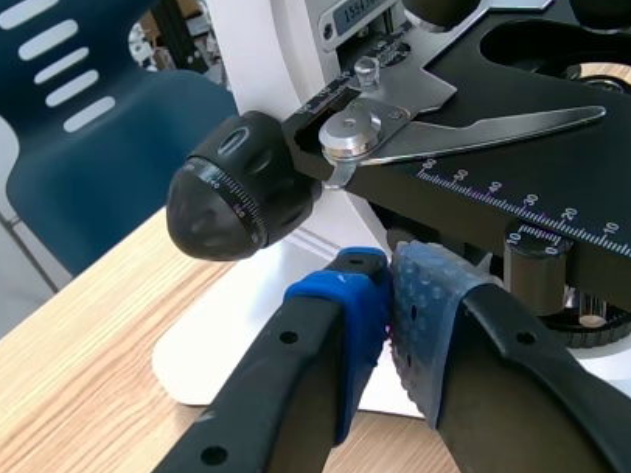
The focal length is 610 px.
Check which of point [247, 91] and point [86, 325] is farther from the camera.
point [86, 325]
What's the depth of the black knob seen at [240, 198] in this frame? A rough figure will do. Write "null" for anything that's not in the picture.
24 centimetres
Please tell me the depth of point [86, 193] as seen from the camera. A rough figure will do.
110 centimetres
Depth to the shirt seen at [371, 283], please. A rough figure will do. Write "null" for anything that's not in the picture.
null
Where in the image can you see the stage clip? Write "null" for anything that's not in the picture.
[487, 129]
